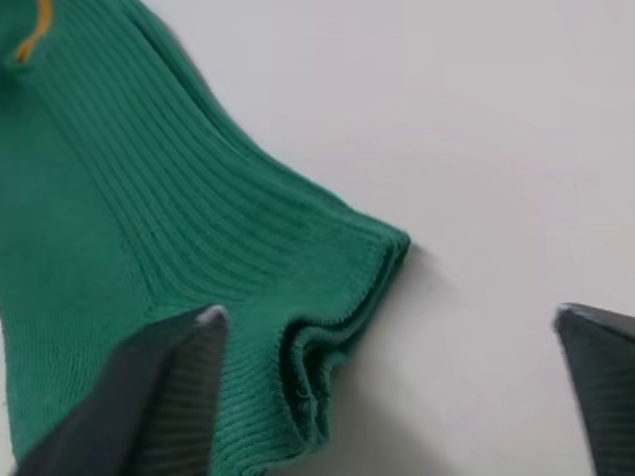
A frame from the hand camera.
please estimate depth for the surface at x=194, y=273 16.6 centimeters
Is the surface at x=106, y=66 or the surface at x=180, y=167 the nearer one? the surface at x=180, y=167
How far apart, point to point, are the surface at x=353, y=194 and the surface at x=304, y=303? 3.0 centimeters
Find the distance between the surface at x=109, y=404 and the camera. 6.7 centimeters
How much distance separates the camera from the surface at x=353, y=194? 15.3 centimeters
